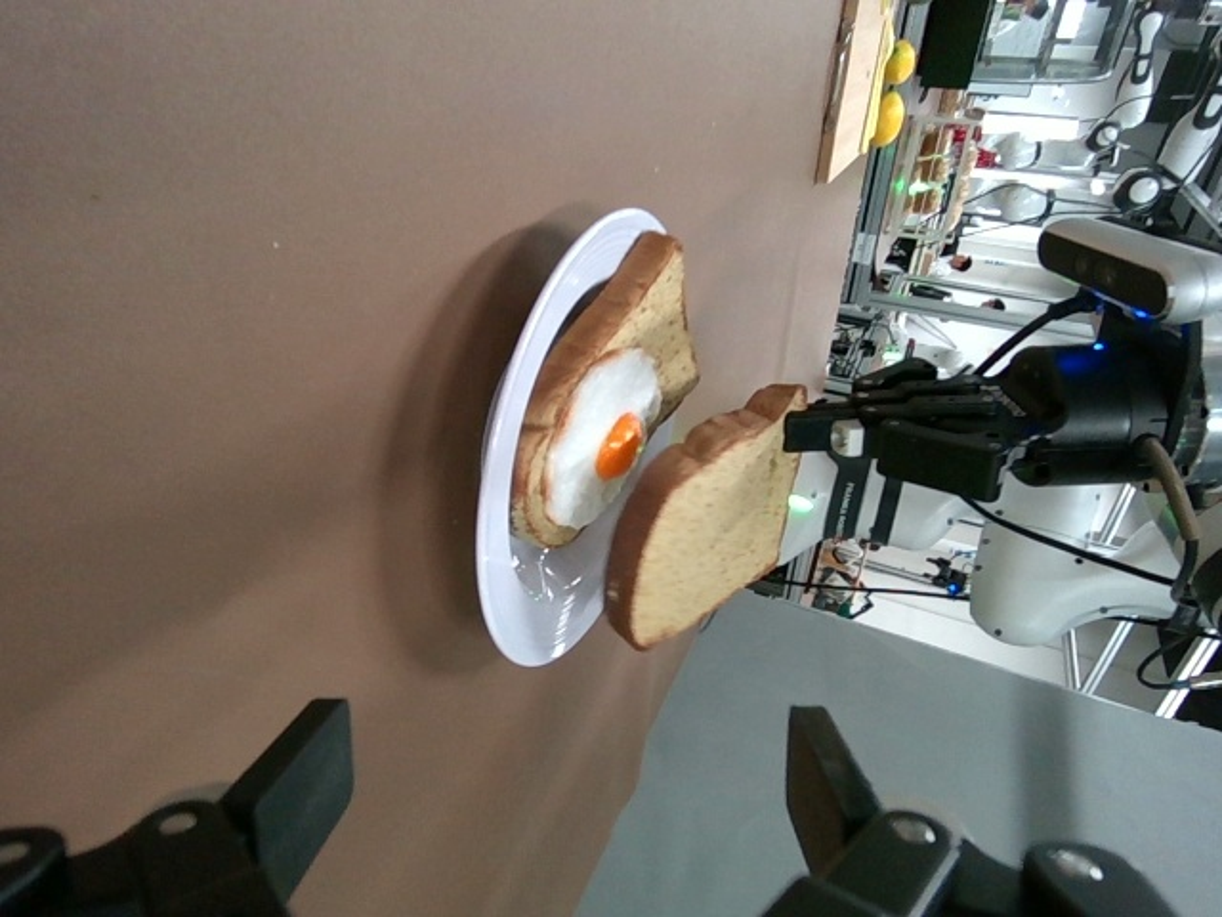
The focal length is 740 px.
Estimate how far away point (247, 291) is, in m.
0.19
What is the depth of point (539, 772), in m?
0.49
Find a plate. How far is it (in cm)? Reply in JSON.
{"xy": [541, 593], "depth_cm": 36.0}
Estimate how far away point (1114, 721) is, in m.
1.61
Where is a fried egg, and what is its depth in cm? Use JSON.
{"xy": [608, 419], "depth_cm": 33.9}
